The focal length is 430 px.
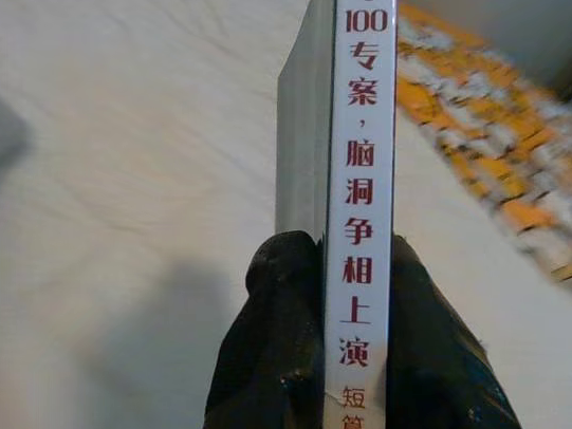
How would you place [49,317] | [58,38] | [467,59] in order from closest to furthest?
[49,317] → [58,38] → [467,59]

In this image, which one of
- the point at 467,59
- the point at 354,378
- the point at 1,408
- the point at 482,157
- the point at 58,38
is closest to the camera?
the point at 354,378

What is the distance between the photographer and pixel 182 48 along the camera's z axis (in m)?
0.55

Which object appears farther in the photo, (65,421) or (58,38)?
(58,38)

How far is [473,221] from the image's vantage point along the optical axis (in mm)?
531

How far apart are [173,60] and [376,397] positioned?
52.0cm

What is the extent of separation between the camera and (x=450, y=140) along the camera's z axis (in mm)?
673

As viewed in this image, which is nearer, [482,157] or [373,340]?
[373,340]

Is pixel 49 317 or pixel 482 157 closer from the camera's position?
pixel 49 317

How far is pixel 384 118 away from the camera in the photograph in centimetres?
6.9

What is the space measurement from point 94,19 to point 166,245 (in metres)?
0.34

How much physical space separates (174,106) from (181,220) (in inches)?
6.40

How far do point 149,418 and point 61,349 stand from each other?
6.0cm

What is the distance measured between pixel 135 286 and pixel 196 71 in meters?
0.32

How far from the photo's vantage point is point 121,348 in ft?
0.80

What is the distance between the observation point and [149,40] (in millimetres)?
526

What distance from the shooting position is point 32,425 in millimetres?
204

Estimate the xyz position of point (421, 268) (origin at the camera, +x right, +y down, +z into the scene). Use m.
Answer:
(0.024, 0.010, 0.076)

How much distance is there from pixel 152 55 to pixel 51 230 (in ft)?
0.95

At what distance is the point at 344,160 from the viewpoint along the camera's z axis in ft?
0.23

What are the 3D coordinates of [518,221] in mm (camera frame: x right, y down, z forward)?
(314, 10, 571)

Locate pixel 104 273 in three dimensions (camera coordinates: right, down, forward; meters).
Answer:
(-0.116, 0.038, 0.278)

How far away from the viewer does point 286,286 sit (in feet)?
0.23
